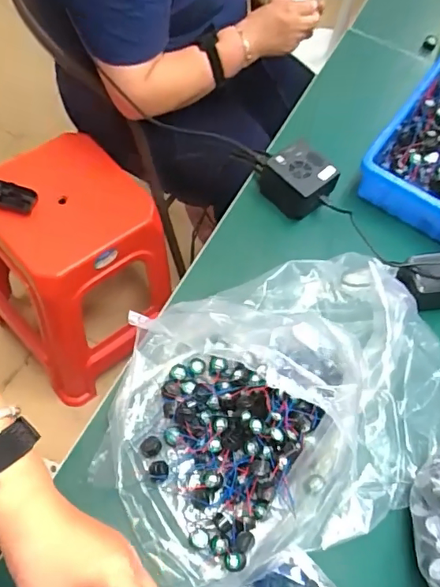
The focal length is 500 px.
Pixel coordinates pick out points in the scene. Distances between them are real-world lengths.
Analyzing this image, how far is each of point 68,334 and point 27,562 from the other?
912 mm

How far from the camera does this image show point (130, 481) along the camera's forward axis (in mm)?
497

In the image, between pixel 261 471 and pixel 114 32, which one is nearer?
pixel 261 471

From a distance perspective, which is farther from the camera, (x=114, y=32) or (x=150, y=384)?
(x=114, y=32)

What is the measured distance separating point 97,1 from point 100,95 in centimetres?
20.4

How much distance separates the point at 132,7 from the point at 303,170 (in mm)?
407

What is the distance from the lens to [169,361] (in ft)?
1.86

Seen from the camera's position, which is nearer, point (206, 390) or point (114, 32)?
point (206, 390)

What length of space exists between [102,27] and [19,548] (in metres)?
0.86

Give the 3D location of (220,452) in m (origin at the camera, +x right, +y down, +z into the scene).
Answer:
(-0.001, 0.170, 0.502)

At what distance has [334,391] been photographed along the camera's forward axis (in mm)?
407

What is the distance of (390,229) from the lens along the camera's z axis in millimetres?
742

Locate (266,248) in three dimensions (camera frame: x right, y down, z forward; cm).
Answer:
(6.4, -5.2, 76.8)

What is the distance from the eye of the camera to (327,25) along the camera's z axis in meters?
2.63

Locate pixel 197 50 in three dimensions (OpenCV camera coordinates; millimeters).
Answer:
(-45, -396, 970)

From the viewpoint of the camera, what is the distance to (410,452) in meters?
0.55

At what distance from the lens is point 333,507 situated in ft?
1.59

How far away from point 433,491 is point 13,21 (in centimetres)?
200.0

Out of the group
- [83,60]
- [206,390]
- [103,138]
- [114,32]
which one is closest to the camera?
[206,390]

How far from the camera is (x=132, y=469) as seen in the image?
19.73 inches

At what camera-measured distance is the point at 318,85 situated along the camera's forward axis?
1.15 meters

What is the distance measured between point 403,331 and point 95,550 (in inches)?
16.81

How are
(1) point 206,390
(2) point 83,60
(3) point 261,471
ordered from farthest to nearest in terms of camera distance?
(2) point 83,60
(1) point 206,390
(3) point 261,471
